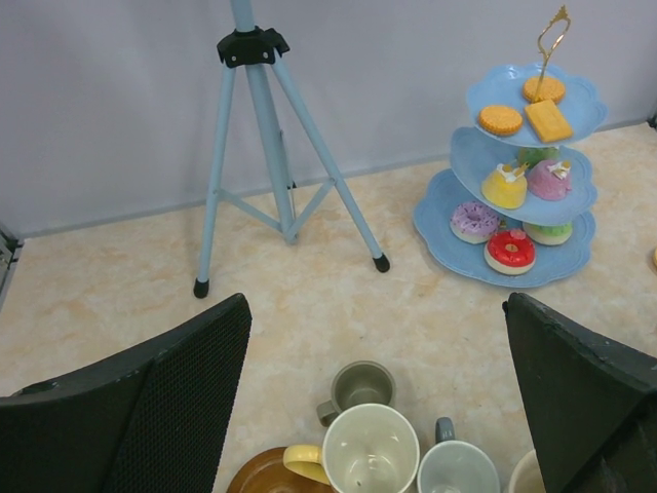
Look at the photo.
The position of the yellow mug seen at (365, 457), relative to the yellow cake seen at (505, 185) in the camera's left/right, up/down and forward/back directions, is 16.7 cm to the left, 29.1 cm down and 8.0 cm back.
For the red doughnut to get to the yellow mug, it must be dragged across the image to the left.
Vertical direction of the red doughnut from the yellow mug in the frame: up
